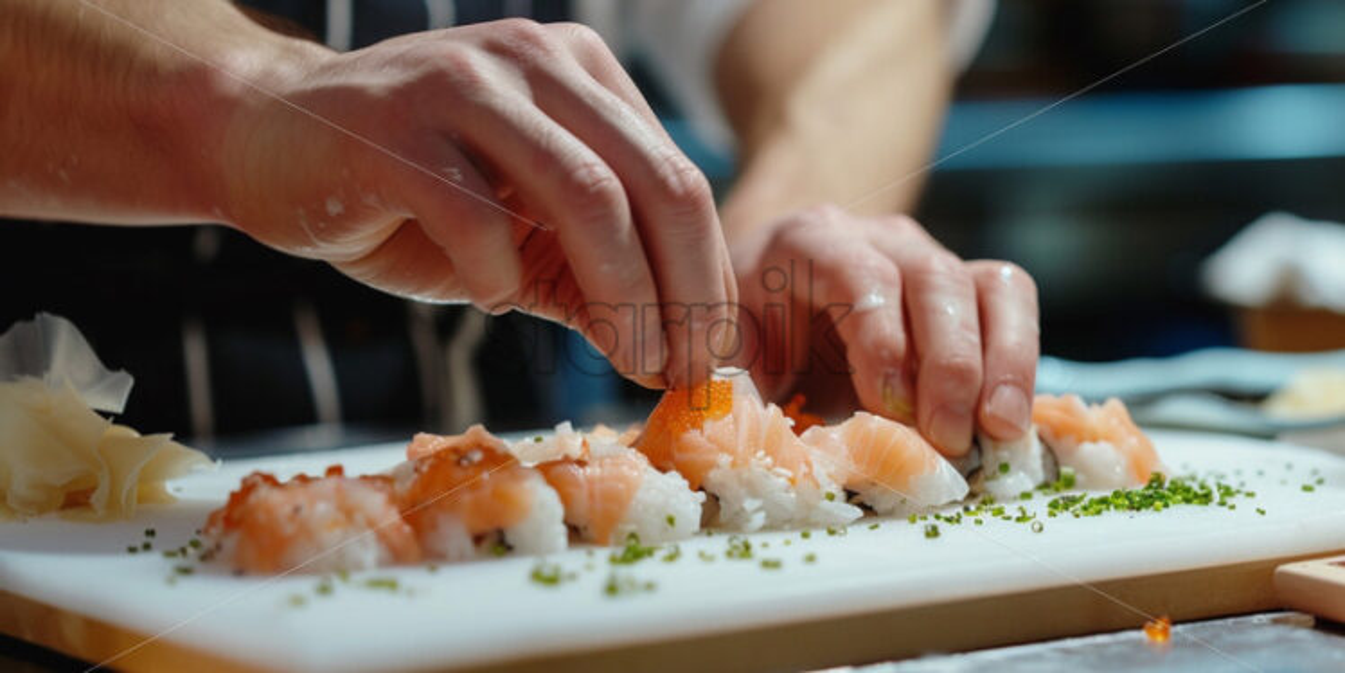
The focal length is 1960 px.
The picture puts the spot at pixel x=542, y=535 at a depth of 15.1 in.
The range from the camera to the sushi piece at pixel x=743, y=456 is 16.4 in.
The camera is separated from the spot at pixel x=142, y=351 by 23.0 in.
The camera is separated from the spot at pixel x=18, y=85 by 17.8 in.
